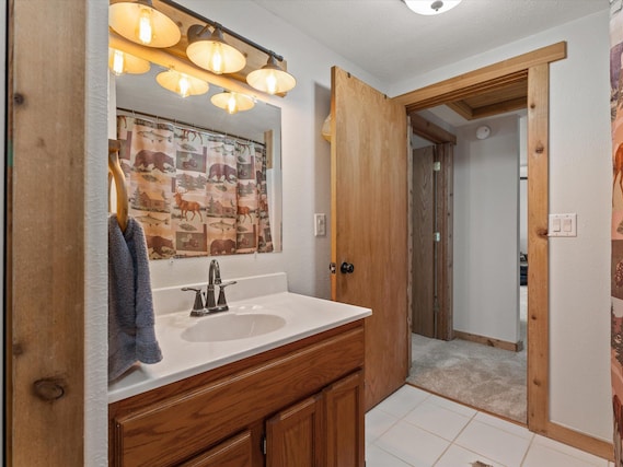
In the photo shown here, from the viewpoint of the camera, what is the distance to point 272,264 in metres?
1.63

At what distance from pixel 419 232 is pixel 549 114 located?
5.79 feet

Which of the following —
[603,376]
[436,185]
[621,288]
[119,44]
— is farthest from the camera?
[436,185]

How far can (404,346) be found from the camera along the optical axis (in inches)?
89.8

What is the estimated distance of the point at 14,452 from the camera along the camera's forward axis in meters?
0.44

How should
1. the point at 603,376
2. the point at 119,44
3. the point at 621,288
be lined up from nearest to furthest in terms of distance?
1. the point at 621,288
2. the point at 119,44
3. the point at 603,376

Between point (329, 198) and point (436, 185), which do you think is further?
point (436, 185)

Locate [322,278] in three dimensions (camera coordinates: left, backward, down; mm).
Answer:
(-68, -1873, 271)

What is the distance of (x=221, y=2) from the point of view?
1438mm

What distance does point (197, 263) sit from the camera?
1.36 meters

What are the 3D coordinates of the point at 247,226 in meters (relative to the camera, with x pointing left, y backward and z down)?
(0.31, -1.55, -0.03)

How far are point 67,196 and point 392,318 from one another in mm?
1984

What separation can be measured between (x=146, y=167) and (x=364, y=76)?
1658mm

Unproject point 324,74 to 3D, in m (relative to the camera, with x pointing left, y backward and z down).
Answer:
(-0.08, -1.91, -0.98)

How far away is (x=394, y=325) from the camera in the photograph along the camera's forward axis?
2.14 meters

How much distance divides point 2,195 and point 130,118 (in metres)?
0.88

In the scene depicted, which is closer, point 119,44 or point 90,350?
point 90,350

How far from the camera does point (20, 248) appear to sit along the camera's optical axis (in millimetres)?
456

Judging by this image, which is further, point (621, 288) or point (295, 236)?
point (295, 236)

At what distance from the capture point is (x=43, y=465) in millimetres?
461

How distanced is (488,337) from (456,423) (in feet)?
4.80

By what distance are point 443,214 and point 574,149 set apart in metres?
1.55

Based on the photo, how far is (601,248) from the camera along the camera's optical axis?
5.05ft
